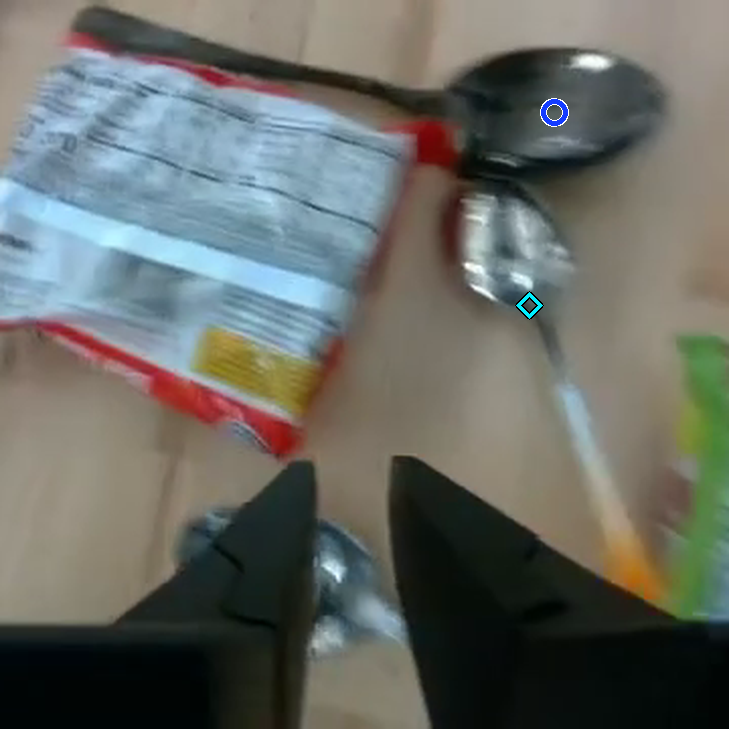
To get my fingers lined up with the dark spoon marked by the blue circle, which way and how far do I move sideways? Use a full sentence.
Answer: The arm's lateral step to align the jaws with the dark spoon marked by the blue circle is 2.4 inches to the right.
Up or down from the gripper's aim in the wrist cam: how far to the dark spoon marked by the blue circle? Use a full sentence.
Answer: The up/down offset of the dark spoon marked by the blue circle from the tool axis, in the end effector's frame, is 2.4 inches up.
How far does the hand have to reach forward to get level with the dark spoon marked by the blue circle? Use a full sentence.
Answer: The axial distance from the jaws to the dark spoon marked by the blue circle is 3.9 inches.
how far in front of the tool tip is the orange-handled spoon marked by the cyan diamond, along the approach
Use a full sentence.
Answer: The axial distance from the jaws to the orange-handled spoon marked by the cyan diamond is 3.5 inches.
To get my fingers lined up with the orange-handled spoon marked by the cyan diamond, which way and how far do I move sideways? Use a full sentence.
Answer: In the left-right direction, the orange-handled spoon marked by the cyan diamond is displaced from the claw by 2.3 inches to the right.
